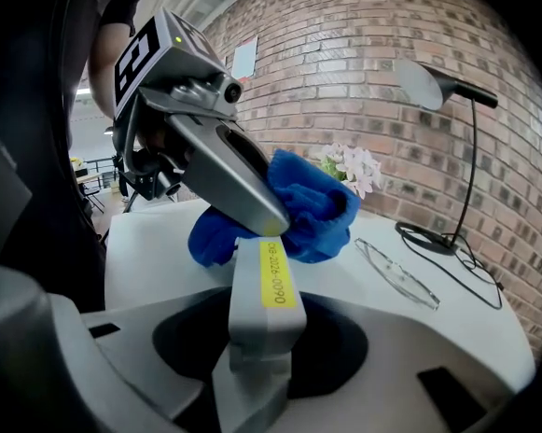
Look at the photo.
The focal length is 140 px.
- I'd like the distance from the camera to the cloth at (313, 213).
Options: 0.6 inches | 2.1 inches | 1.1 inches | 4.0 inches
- 4.0 inches
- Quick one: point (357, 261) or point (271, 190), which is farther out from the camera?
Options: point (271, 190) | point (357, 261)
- point (357, 261)
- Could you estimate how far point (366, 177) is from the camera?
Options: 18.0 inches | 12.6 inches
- 12.6 inches
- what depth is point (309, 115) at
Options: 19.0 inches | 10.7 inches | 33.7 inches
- 19.0 inches
